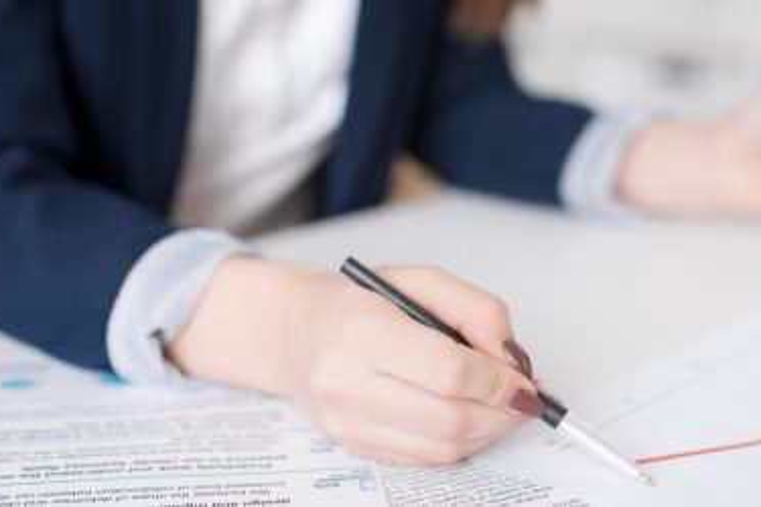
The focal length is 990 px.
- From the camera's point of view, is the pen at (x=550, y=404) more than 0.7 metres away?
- nope
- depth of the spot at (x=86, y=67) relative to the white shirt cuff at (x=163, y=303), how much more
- 0.157 metres
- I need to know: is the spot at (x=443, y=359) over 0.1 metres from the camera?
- yep
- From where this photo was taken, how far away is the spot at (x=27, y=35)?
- 0.510 metres
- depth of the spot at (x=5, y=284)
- 0.431 metres
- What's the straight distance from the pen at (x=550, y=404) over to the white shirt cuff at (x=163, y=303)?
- 0.166 metres
